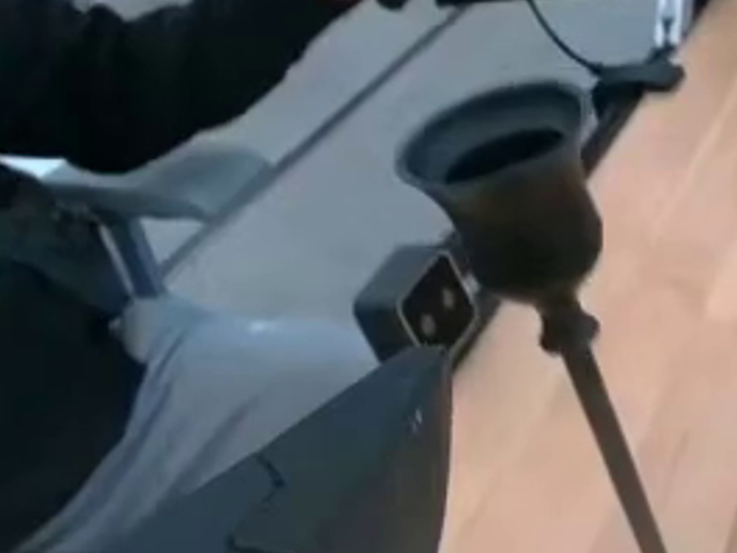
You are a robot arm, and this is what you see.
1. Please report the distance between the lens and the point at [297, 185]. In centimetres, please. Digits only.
270.5
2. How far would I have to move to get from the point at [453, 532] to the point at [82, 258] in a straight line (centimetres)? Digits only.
67.5
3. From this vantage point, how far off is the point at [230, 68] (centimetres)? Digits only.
82.2
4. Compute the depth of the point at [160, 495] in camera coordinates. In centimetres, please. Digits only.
86.7
